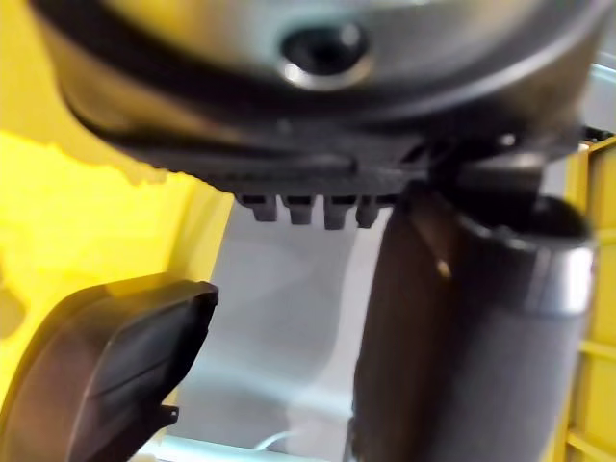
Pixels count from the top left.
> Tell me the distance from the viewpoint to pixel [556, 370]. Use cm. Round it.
4
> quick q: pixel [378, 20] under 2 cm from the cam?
Nope.
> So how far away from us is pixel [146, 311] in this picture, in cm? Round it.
20
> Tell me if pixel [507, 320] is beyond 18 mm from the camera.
Yep.
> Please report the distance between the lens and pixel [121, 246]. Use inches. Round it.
9
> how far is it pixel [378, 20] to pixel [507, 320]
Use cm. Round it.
4
